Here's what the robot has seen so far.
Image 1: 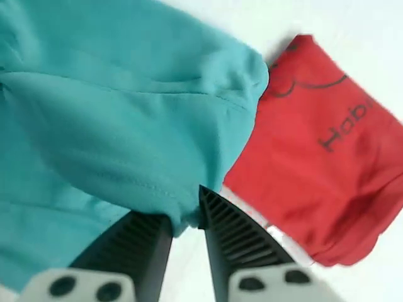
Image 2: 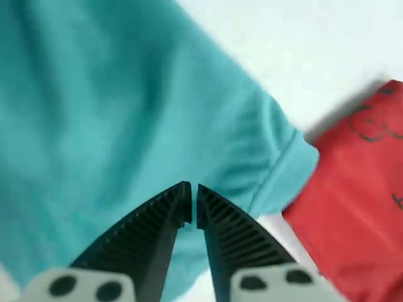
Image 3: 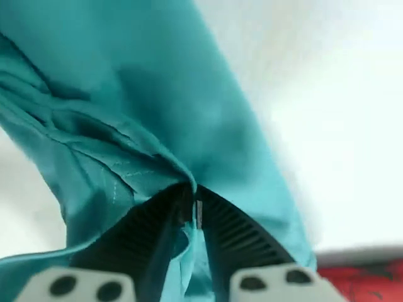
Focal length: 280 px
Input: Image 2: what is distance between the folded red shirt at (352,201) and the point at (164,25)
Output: approx. 7in
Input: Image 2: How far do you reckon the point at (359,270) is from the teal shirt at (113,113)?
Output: approx. 8in
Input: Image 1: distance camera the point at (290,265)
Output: approx. 3in
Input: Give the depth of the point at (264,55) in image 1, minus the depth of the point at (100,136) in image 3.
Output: 4in
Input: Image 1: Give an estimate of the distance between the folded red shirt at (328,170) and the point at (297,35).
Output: approx. 4in
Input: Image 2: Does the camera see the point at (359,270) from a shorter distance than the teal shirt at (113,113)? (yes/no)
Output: no
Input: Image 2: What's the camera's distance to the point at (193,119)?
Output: approx. 8in
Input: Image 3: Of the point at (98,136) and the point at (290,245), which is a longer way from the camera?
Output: the point at (290,245)
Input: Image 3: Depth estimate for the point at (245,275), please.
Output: approx. 3in
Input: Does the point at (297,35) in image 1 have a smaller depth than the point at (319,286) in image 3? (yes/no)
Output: no
